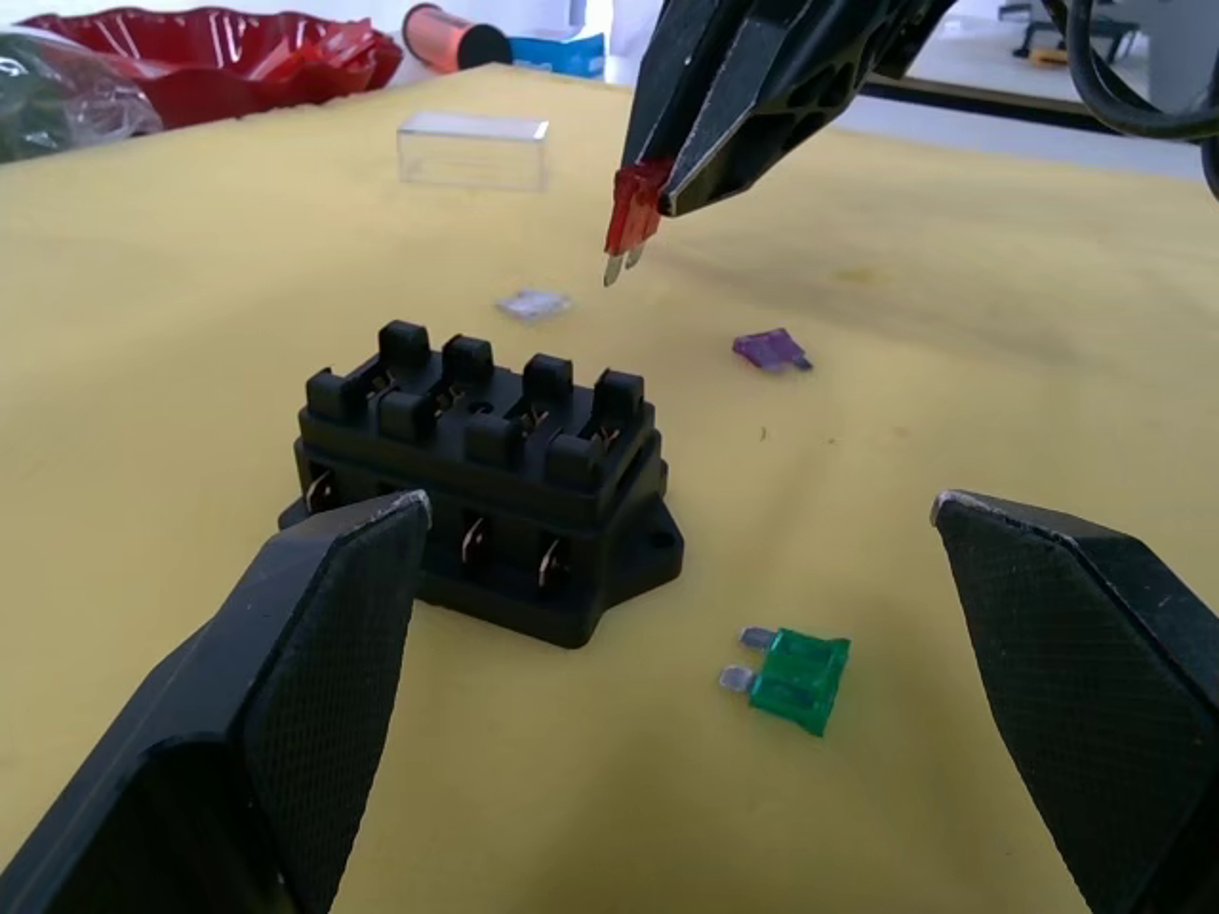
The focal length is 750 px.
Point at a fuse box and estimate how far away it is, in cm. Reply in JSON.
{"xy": [486, 478], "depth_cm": 13.7}
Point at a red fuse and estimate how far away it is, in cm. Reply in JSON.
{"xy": [627, 208], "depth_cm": 12.5}
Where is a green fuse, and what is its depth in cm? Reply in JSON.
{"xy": [799, 675], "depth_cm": 13.0}
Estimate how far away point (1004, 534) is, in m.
0.085
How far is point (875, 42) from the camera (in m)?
0.138
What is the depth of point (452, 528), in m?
0.142
